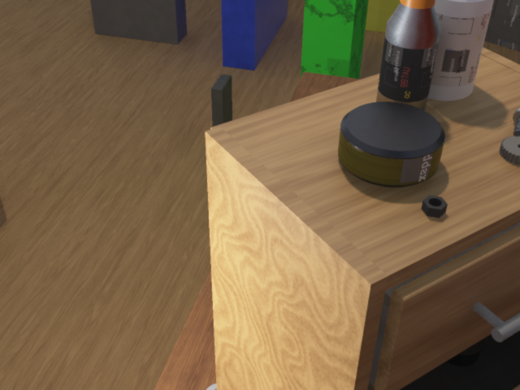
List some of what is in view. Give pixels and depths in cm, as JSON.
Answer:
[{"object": "nut", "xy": [434, 206], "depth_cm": 49.8}]

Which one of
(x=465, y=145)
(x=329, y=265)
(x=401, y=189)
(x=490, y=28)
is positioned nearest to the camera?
(x=329, y=265)

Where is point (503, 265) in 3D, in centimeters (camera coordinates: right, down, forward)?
(19.1, 5.5, 51.8)

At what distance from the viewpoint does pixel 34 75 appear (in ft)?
11.565

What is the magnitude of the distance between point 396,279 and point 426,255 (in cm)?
2.9

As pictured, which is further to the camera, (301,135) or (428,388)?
(428,388)

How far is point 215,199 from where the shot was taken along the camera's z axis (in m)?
0.624

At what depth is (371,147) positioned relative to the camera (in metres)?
0.514

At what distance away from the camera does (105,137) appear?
3.047 m

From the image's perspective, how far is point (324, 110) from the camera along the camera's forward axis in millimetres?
627

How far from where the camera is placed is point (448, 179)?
540mm

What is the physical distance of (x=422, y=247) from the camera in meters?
0.474

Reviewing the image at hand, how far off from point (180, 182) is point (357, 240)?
7.667 ft

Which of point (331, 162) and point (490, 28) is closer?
point (331, 162)

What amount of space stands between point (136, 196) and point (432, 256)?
7.602 feet

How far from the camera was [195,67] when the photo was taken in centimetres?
361.6

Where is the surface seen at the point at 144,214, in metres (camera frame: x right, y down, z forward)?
(-0.457, 0.079, 2.606)

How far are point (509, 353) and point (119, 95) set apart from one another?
2.896m
